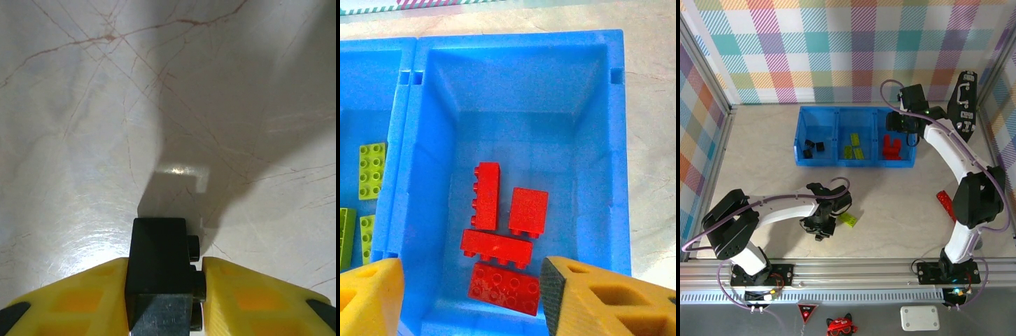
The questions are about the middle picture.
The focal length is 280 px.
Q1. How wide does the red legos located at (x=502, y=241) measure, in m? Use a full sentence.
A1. The real-world width of the red legos located at (x=502, y=241) is close to 0.020 m.

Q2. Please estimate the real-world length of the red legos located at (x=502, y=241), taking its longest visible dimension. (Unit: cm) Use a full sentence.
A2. Based on the photo, the length of the red legos located at (x=502, y=241) is estimated at 6.4 cm.

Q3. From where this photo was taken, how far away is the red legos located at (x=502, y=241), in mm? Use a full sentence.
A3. The distance between the lens and the red legos located at (x=502, y=241) is 246 mm.

